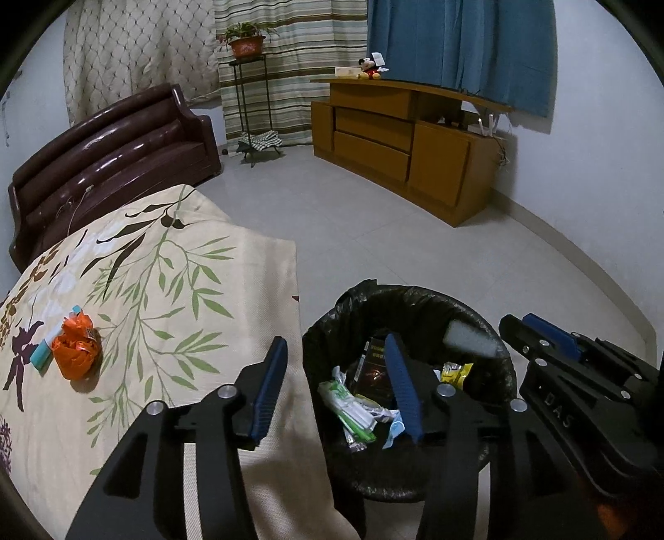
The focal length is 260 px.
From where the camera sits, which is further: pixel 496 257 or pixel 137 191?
pixel 137 191

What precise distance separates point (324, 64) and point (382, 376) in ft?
7.658

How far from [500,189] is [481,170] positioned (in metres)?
0.422

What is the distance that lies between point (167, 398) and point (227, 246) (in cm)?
13.6

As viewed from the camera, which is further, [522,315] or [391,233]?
[391,233]

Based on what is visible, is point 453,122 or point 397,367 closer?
point 397,367

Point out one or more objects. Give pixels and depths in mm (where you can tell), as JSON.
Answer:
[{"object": "bed", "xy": [187, 270], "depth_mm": 184}, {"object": "orange wrapper", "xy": [77, 351]}, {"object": "teal-capped tube", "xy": [42, 355]}, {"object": "black-lined trash bin", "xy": [415, 299], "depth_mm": 306}]

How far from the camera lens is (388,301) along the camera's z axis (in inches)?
12.25

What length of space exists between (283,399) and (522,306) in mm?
1091

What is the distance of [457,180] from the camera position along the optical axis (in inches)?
41.35

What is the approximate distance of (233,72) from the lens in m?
1.577

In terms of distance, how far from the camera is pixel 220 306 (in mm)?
160

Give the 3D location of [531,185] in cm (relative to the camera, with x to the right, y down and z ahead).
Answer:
(119.2, -57.6, 113.5)

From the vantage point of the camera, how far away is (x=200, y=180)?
1703mm

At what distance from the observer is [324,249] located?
1.124 m

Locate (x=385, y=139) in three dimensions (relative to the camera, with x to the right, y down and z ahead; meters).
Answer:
(0.284, -0.796, 1.279)

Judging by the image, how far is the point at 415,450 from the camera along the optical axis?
0.225 m

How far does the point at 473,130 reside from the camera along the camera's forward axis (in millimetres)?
957
